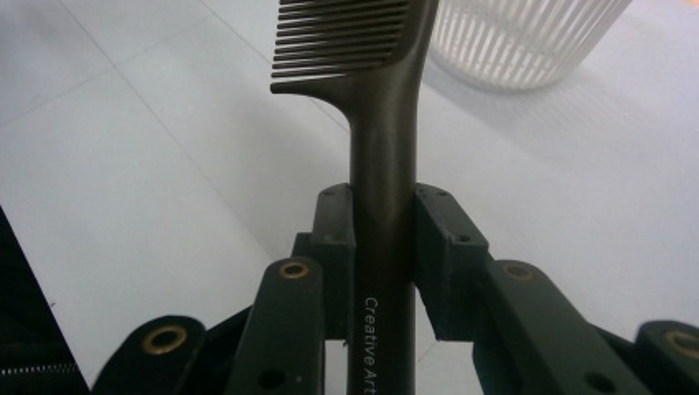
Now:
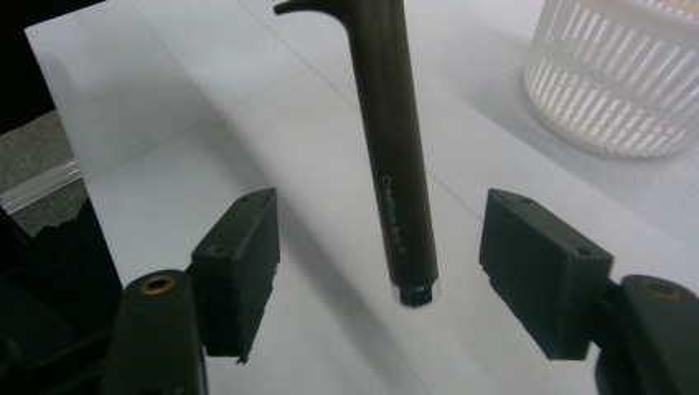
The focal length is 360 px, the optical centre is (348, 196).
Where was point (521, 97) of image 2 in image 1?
hidden
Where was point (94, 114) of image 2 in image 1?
out of view
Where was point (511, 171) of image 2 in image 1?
hidden
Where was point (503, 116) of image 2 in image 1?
hidden
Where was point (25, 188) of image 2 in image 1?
out of view
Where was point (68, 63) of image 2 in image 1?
out of view
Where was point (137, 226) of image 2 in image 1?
[32, 181]
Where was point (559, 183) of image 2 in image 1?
[448, 117]
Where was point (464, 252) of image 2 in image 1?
hidden
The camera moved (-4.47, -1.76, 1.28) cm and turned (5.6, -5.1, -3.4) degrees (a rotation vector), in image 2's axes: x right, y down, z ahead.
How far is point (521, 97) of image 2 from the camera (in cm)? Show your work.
In image 1: hidden, so can't triangulate
Depth: about 28.0 cm
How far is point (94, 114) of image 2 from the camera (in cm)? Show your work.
In image 1: out of view, so can't triangulate
Depth: about 30.0 cm
